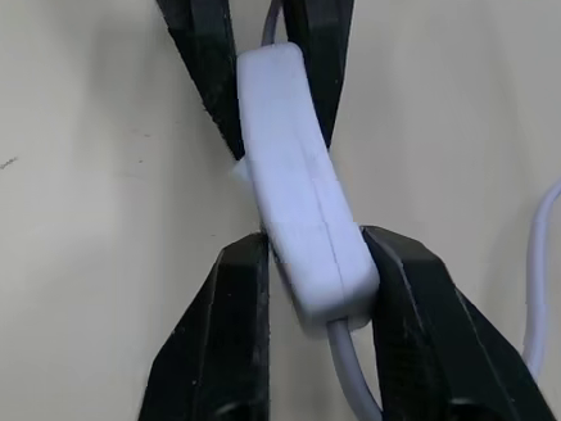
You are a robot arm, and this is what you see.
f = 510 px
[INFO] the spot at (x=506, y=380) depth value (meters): 0.06
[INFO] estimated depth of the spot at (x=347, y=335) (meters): 0.09
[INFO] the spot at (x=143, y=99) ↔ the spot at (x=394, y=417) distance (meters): 0.14
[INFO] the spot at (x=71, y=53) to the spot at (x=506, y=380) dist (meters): 0.18
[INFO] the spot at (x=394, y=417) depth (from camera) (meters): 0.08
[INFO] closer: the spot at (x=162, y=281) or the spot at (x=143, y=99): spot at (x=162, y=281)
